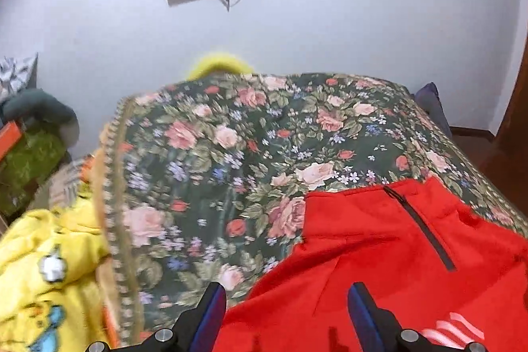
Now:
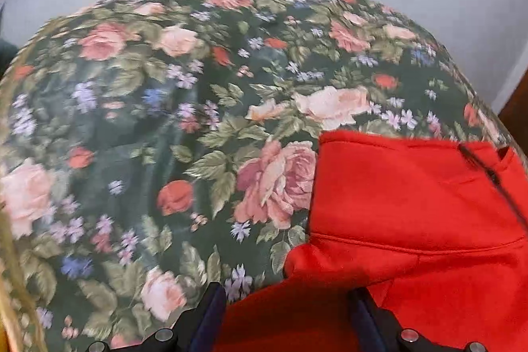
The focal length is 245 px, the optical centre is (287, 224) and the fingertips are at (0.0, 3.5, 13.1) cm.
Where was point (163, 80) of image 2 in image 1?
[223, 163]
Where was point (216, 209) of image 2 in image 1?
[258, 233]
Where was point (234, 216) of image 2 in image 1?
[268, 235]
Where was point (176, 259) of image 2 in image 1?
[238, 259]
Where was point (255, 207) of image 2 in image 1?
[278, 230]
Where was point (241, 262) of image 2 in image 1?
[273, 255]
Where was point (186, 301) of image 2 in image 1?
[243, 279]
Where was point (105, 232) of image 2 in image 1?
[196, 246]
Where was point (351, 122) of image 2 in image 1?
[322, 184]
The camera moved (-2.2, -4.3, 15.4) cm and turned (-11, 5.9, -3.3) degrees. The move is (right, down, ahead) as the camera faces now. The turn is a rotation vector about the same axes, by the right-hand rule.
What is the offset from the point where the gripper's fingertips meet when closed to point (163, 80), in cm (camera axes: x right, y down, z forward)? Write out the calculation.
Match in image 1: (223, 163)
Lens distortion: too large to triangulate
Depth ≈ 14.9 cm
Right of the camera ≈ -9.7 cm
Down from the camera ≈ -11.2 cm
From the fingertips = (right, down, depth) - fingertips = (-9.7, -11.2, 14.9) - (0.0, 3.5, 13.1) = (-9.7, -14.7, 1.8) cm
If I closed now, would that point be between the fingertips? no
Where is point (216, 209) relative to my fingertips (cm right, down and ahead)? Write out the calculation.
Match in image 1: (258, 233)
Lens distortion: small
Without the rotation = (258, 233) rotated by (11, -5.9, 3.3) degrees = (232, 183)
Disparity in y = 183 - 209 = -26 px
Pixels from centre = 183 - 224 = -41 px
Depth = (focal length × move down - pixels from centre × move ahead) / disparity = (245 × (-4.3) - (-41) × 15.4) / (-26) = (-1053.5 - (-631.4)) / (-26) = -422.1 / (-26) = 16.2 cm
Right of the camera = (x - centre x) × depth / focal length = (216 - 287) × 16.2 / 245 = -4.7 cm
Down from the camera = (y - centre y) × depth / focal length = (209 - 224) × 16.2 / 245 = -1.0 cm
From the fingertips = (right, down, depth) - fingertips = (-4.7, -1.0, 16.2) - (0.0, 3.5, 13.1) = (-4.7, -4.5, 3.1) cm
If I closed now, would that point be between the fingertips? no
